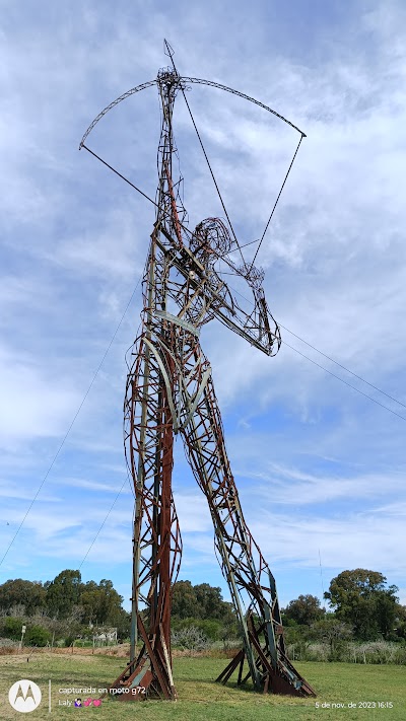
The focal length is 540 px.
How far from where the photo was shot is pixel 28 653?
22.9 meters

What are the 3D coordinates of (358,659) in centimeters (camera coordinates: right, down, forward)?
(804, 1545, 2784)

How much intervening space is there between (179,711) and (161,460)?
16.4ft

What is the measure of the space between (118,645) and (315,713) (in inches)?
888

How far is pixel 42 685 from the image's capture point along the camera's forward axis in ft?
40.4

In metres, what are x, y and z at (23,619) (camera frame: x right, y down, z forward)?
(-12.86, 18.58, 38.72)

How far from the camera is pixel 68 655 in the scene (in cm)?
2323

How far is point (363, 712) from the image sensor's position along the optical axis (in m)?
10.7

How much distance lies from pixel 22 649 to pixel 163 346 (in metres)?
19.0

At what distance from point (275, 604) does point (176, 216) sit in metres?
10.7

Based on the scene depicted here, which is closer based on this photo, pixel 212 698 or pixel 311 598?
pixel 212 698

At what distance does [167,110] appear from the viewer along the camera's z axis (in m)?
16.0

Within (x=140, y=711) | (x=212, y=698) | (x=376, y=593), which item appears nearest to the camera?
(x=140, y=711)

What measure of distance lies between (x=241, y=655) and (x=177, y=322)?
8900mm

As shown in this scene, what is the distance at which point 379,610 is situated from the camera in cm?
4541

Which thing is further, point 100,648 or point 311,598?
point 311,598

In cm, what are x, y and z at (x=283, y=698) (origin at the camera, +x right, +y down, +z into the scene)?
(183, 765, 1221)

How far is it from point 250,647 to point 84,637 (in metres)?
30.7

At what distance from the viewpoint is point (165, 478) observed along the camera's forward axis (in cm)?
1270

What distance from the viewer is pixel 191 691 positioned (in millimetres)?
12562

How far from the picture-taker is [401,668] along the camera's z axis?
24.6 meters

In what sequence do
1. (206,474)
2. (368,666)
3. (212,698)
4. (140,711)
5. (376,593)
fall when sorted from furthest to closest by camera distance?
(376,593)
(368,666)
(206,474)
(212,698)
(140,711)

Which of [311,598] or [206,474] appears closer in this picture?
[206,474]
